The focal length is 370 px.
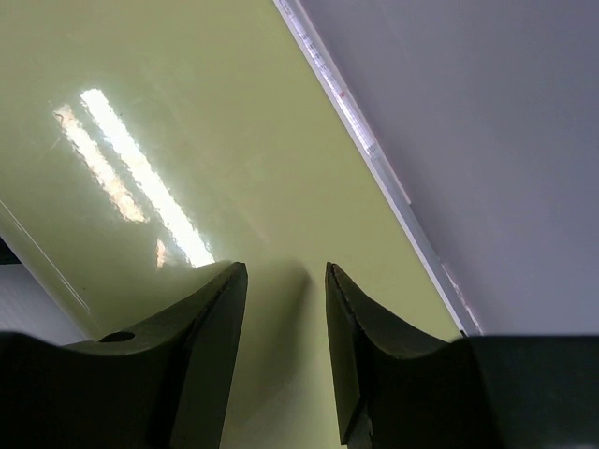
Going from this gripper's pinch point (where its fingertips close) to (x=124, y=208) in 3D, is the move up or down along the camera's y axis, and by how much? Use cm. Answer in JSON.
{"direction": "up", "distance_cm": 2.5}

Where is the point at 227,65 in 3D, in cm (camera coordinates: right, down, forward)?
(-3.0, -6.9, 15.3)

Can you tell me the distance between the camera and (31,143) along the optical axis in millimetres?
122

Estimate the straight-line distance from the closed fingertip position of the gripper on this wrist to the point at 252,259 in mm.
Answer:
15

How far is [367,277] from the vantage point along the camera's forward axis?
179 millimetres

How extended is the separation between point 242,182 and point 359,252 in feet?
0.215

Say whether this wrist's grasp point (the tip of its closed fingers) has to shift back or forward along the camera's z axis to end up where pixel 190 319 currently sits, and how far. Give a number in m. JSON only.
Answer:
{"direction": "back", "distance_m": 0.062}

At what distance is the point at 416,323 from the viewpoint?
19.1 centimetres

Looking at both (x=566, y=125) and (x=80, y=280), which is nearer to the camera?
(x=80, y=280)

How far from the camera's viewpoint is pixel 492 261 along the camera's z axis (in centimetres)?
43.8

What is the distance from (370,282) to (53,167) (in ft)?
0.457

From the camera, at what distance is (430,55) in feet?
1.117

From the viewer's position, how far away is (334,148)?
175 mm

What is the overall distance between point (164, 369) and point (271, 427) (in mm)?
113

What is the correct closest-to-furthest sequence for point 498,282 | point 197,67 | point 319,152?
point 197,67
point 319,152
point 498,282

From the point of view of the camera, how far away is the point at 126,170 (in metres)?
0.135

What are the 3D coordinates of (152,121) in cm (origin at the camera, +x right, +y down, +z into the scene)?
(-5.6, -4.2, 13.9)

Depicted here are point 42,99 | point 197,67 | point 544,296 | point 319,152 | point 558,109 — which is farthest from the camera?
point 544,296

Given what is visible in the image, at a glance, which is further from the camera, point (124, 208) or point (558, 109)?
point (558, 109)

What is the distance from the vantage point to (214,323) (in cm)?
9.7

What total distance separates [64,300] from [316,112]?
0.129 m

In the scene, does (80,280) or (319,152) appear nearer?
(80,280)

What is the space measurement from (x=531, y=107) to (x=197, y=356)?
334mm

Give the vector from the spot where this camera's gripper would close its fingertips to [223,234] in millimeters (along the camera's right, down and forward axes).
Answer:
(-25, -15, 0)

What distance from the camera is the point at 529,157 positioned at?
1.077ft

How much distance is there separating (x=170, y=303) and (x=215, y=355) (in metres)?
0.050

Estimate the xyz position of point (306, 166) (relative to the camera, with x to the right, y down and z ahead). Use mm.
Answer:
(3, -29, 168)
